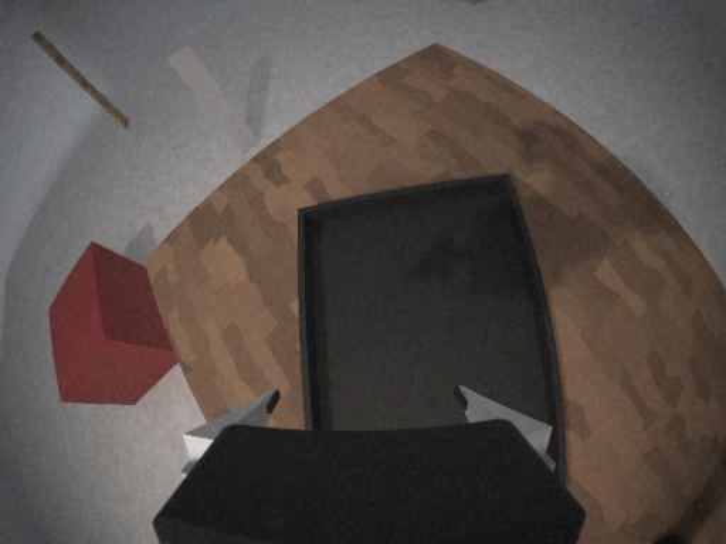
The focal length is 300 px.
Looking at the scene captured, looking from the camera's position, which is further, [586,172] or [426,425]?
[586,172]

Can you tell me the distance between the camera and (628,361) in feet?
0.612

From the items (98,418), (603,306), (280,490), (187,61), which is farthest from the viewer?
(98,418)

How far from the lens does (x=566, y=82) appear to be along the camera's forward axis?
125.1 centimetres

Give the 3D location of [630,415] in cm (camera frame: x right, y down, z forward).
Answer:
(23.5, 12.7, 17.1)

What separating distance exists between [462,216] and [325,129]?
19.5 cm

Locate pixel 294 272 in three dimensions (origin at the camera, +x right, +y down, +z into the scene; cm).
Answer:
(-6.5, 0.1, 28.1)

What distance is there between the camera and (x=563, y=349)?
0.680 ft

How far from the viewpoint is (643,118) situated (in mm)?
1078

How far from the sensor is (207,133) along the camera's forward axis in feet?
5.533

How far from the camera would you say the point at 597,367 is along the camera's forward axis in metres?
0.194

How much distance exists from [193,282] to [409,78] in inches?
14.45

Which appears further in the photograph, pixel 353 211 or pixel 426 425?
pixel 353 211

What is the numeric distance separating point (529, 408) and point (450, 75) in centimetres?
38.7

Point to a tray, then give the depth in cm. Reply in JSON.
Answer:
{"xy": [424, 310], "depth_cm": 24.1}

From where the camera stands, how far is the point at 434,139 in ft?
0.974

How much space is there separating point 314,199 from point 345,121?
0.372ft

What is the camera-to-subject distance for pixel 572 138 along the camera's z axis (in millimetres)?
264
